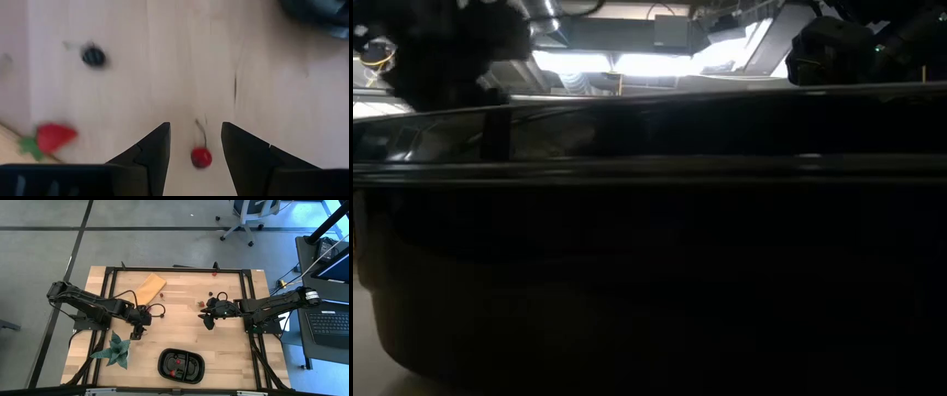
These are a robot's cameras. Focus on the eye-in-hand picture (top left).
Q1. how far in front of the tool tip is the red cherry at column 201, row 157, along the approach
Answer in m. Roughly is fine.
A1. 0.07 m

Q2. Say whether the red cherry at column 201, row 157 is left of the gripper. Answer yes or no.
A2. No

